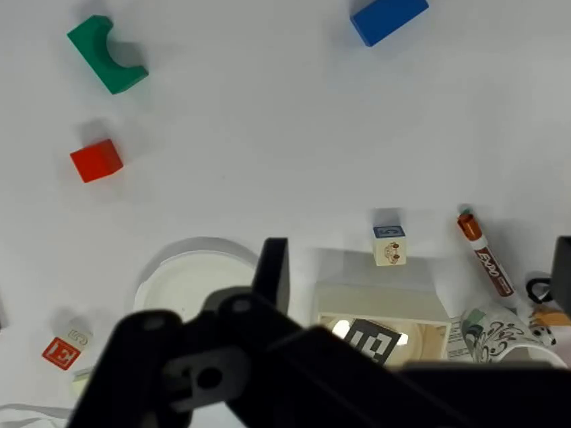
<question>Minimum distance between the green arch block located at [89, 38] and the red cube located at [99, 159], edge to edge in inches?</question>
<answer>Around 2.0 in</answer>
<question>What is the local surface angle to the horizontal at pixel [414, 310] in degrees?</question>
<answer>Around 90°</answer>
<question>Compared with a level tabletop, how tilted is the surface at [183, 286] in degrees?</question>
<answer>Around 6°</answer>
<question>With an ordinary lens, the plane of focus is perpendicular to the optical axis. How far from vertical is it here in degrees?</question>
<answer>Around 70°</answer>
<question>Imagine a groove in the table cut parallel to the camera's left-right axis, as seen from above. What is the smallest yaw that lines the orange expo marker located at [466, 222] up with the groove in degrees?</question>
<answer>Around 57°</answer>
